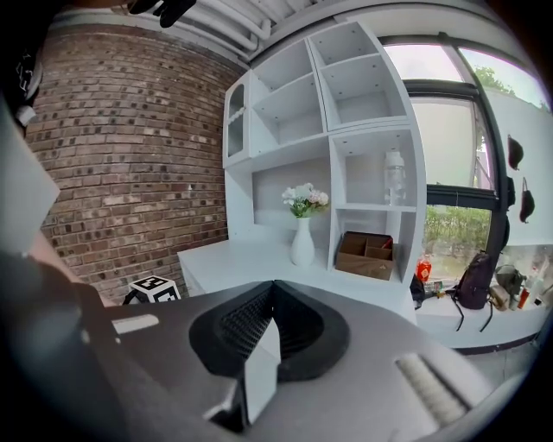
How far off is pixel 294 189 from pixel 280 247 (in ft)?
1.293

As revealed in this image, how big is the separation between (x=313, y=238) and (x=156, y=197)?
98.0 centimetres

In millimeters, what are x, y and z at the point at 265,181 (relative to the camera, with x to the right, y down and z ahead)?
(-65, -266, 958)

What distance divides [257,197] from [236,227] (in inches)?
11.64

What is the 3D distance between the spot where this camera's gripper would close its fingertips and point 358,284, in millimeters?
396

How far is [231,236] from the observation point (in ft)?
2.929

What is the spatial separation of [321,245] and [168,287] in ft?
2.446

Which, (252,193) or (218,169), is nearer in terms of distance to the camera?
(218,169)

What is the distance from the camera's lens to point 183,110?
63.5cm

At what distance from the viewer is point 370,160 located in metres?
0.530

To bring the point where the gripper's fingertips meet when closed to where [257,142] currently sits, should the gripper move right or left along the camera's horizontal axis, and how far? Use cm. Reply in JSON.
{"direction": "left", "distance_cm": 8.8}

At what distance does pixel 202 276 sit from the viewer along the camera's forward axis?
0.430 meters

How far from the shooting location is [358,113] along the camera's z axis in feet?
1.568

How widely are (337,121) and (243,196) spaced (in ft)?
2.450

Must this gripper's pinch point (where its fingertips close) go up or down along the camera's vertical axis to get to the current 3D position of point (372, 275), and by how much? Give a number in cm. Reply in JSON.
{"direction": "down", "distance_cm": 14.1}

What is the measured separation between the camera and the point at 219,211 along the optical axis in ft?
3.131

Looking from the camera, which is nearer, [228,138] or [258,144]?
[258,144]

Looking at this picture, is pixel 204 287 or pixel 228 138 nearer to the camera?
pixel 204 287

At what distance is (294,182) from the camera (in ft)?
2.702

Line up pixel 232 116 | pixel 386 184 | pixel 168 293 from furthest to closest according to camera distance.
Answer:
pixel 232 116 > pixel 386 184 > pixel 168 293

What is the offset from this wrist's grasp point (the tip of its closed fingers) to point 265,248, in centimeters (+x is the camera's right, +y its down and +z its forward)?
(-4.3, 12.6, 62.9)

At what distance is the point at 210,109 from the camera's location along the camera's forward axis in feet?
2.558

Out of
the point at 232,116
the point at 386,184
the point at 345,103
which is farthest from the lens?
the point at 232,116

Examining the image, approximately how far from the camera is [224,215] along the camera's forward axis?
986mm

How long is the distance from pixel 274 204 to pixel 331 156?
592 mm

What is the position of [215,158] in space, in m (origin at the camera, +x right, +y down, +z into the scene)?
(-0.441, -0.441, 0.885)

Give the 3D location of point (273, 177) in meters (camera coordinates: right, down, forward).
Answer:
(-0.006, -0.285, 0.911)
